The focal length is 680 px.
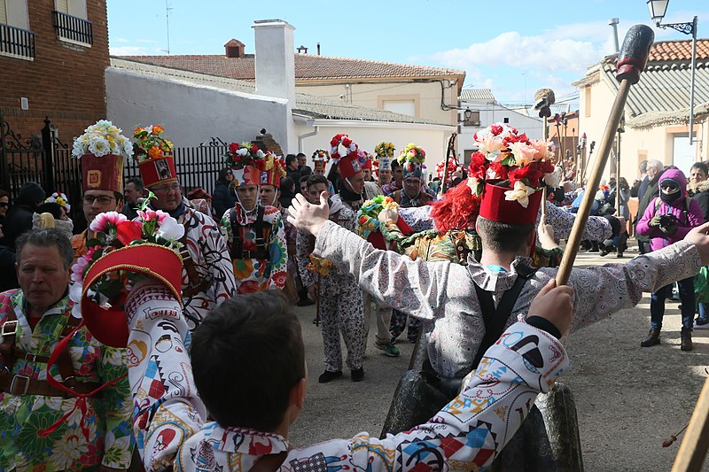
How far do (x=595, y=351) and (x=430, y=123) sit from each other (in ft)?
81.3

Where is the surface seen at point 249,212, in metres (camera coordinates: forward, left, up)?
(6.11, 0.95, 0.22)

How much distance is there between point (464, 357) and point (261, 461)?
4.56 ft

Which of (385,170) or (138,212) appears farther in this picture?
(385,170)

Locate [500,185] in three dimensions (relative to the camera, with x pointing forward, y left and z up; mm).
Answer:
(2873, -618, 214)

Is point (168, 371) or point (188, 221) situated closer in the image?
point (168, 371)

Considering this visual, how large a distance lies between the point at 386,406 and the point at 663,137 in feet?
61.3

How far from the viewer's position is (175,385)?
1.79 m

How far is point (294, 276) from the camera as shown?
9.98 metres

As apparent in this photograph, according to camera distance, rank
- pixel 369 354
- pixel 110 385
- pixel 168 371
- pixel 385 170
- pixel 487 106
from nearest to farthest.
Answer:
1. pixel 168 371
2. pixel 110 385
3. pixel 369 354
4. pixel 385 170
5. pixel 487 106

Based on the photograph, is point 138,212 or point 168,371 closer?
point 168,371

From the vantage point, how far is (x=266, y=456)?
4.96 ft

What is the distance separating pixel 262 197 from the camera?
713cm

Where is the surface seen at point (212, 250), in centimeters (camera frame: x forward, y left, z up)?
(438, 92, -9)

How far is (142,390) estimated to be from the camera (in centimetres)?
182

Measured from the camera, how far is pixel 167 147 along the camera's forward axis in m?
5.46

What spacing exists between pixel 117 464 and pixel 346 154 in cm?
641

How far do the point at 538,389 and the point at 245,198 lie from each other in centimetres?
491

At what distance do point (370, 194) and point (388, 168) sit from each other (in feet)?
6.77

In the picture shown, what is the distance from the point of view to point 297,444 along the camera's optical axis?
5.38 m

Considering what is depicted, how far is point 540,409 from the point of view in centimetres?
254

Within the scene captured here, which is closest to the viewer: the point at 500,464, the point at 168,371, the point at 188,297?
the point at 168,371

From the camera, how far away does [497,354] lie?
5.12 feet
